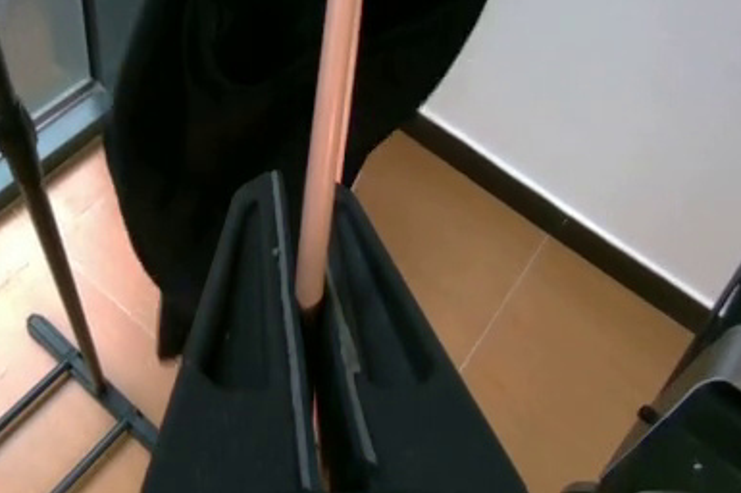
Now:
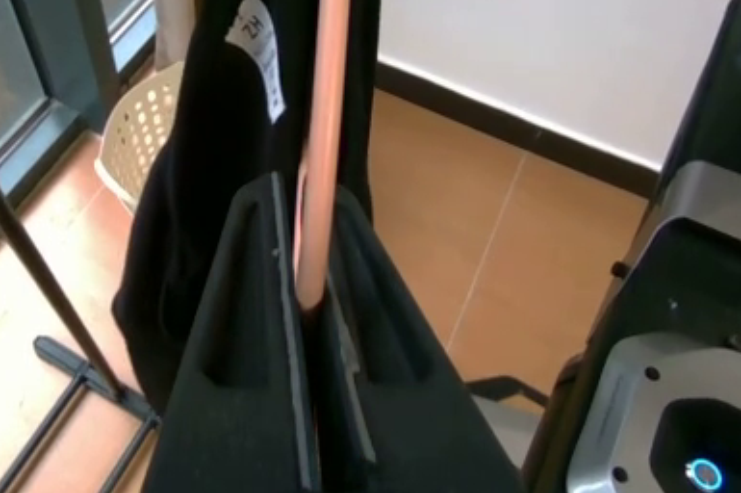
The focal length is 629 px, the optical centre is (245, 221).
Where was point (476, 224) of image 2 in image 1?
[485, 297]
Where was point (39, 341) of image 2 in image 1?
[33, 319]
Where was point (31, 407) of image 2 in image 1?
[11, 381]
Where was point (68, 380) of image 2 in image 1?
[53, 364]
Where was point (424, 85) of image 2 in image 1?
[463, 148]
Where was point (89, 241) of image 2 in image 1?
[102, 231]
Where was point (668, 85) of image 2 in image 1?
[705, 206]
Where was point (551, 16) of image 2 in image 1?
[606, 112]
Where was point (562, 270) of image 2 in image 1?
[560, 362]
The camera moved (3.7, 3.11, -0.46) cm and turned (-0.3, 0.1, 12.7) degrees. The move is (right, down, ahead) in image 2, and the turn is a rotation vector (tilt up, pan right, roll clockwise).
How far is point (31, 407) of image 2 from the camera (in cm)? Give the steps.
In image 1: (11, 381)
Lens distortion: small
Corrected for the turn = (11, 381) rotated by (0.3, -0.1, -12.7) degrees = (51, 425)
Parallax in x = 51 - 31 = 20 px
Pixels from centre = 51 - 245 = -194 px
Depth = (focal length * move right - pixels from centre * move ahead) / parallax = (629 * 3.7 - (-194) * (-0.46)) / 20 = (2327.3 - 89.24) / 20 = 2238.06 / 20 = 111.9 cm
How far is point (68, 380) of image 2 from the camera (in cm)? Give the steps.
In image 1: (53, 364)
Lens distortion: small
Corrected for the turn = (53, 364) rotated by (0.3, -0.1, -12.7) degrees = (88, 399)
Parallax in x = 88 - 68 = 20 px
Pixels from centre = 88 - 245 = -157 px
Depth = (focal length * move right - pixels from centre * move ahead) / parallax = (629 * 3.7 - (-157) * (-0.46)) / 20 = (2327.3 - 72.22) / 20 = 2255.08 / 20 = 112.8 cm
